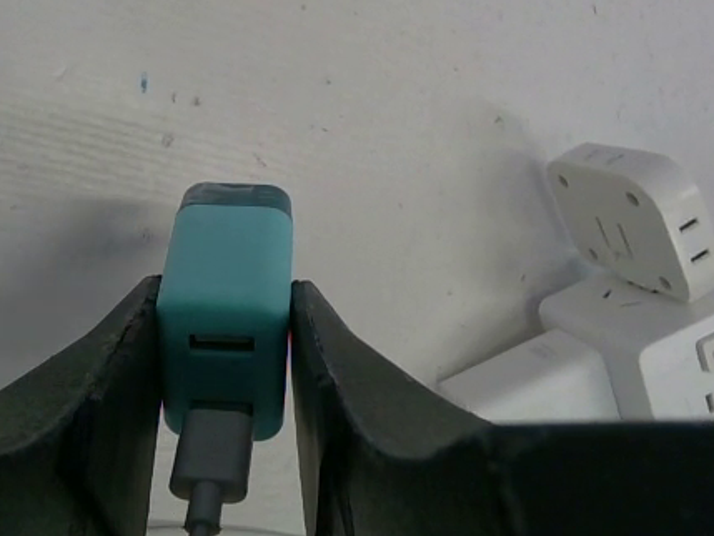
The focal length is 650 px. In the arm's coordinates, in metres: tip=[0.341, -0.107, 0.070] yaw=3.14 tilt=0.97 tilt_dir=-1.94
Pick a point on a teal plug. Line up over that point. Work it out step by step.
Teal plug: pixel (223, 288)
Going straight down, the gripper lands at: (231, 292)
Offset right in the picture ≈ -0.012 m
Offset up in the picture ≈ 0.004 m
Picture right, in the arm's axes = (cos(yaw), sin(yaw)) = (cos(3.14), sin(3.14)) = (-1.000, 0.002)
Picture up, in the arm's axes = (-sin(yaw), cos(yaw)) = (-0.002, -1.000)
Move = offset right × picture right + offset up × picture up = -0.012 × (-1.000, 0.002) + 0.004 × (-0.002, -1.000) = (0.012, -0.004) m
Goal = tip + move = (0.341, -0.107) + (0.012, -0.004) = (0.353, -0.111) m
Length of the move = √(0.012² + (-0.004)²) = 0.013 m
Lined up before moving (within 0.02 m)? 0.013 < 0.02, so yes
